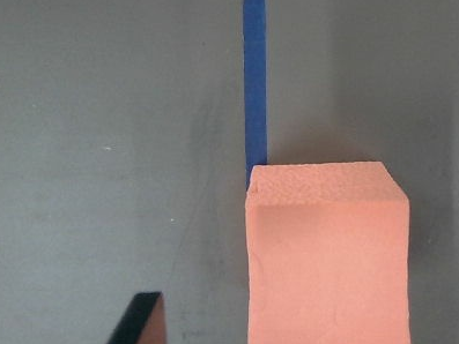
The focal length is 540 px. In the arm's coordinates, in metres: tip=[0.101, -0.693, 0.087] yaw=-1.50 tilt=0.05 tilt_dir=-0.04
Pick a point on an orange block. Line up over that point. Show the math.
Orange block: pixel (326, 224)
Going straight down, the gripper lands at: (318, 263)
Offset right in the picture ≈ 0.003 m
Offset up in the picture ≈ 0.014 m
Picture right, in the arm's axes = (cos(yaw), sin(yaw)) = (cos(-1.50), sin(-1.50)) = (0.071, -0.997)
Picture up, in the arm's axes = (-sin(yaw), cos(yaw)) = (0.997, 0.071)
Move = offset right × picture right + offset up × picture up = 0.003 × (0.071, -0.997) + 0.014 × (0.997, 0.071) = (0.014, -0.002) m
Target = tip + move = (0.101, -0.693) + (0.014, -0.002) = (0.115, -0.695) m
Length of the move = √(0.014² + (-0.002)²) = 0.014 m
Lined up already (within 0.02 m)? 0.014 < 0.02, so yes
